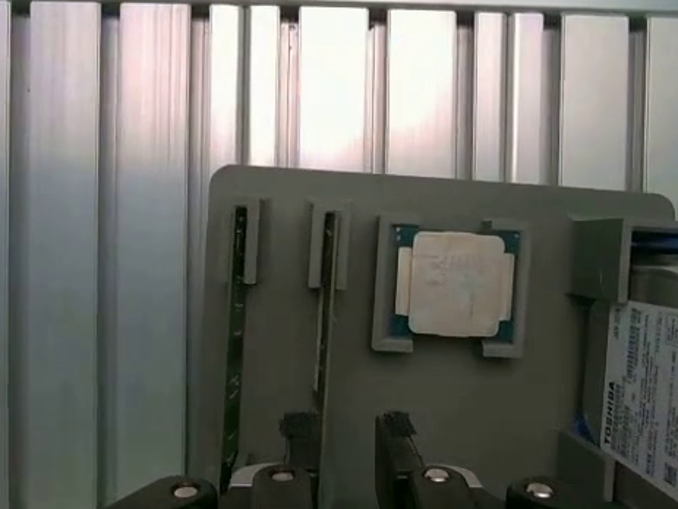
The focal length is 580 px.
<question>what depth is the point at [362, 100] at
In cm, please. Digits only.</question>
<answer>25.8</answer>
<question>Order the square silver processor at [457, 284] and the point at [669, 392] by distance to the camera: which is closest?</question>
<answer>point at [669, 392]</answer>
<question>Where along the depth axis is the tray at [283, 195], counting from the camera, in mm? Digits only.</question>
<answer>249</answer>
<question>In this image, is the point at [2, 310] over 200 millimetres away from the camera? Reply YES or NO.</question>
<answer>YES</answer>
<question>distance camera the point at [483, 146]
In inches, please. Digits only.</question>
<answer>10.3</answer>
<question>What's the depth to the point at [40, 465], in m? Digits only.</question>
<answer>0.248</answer>
